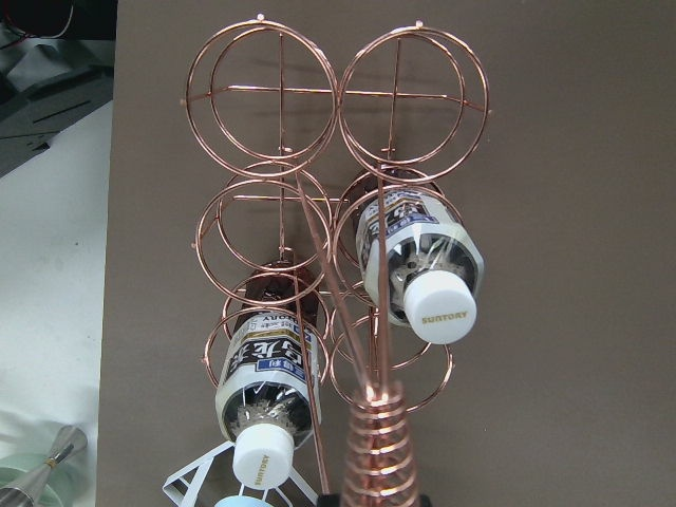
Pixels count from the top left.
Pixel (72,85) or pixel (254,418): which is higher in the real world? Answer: pixel (254,418)
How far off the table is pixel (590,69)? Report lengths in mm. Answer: 0 mm
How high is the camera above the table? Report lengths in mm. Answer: 417 mm
